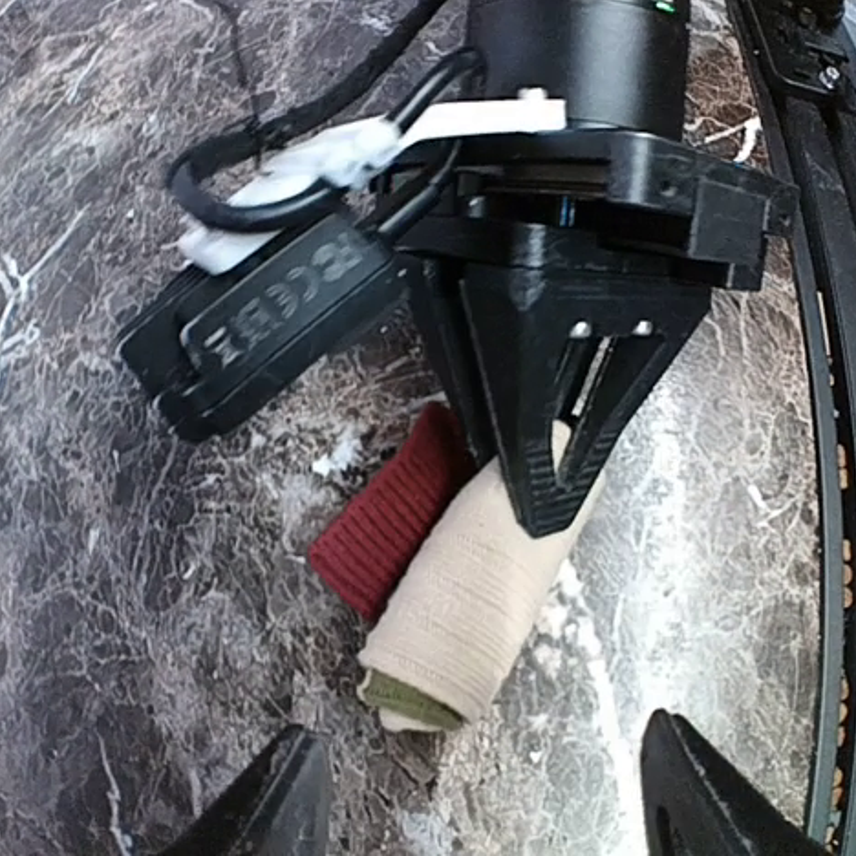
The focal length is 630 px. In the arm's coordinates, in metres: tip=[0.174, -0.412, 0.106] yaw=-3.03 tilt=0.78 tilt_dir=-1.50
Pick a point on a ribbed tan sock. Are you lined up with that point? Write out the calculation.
Ribbed tan sock: pixel (447, 637)
Where the gripper would land if it went straight down: (472, 708)
Error right in the image ~ -0.006 m
Error up in the image ~ 0.019 m
Image right, in the arm's axes = (cos(yaw), sin(yaw)) = (cos(-3.03), sin(-3.03)) = (-0.994, -0.111)
Image up, in the arm's axes = (-sin(yaw), cos(yaw)) = (0.111, -0.994)
Move = error right * image right + error up * image up = -0.006 * (-0.994, -0.111) + 0.019 * (0.111, -0.994) = (0.008, -0.018) m
Target = tip + move = (0.174, -0.412) + (0.008, -0.018) = (0.182, -0.430) m
Distance to move = sqrt(0.008**2 + (-0.018)**2) = 0.01970 m
Lined up (within 0.02 m)? 0.01970 < 0.02, so yes
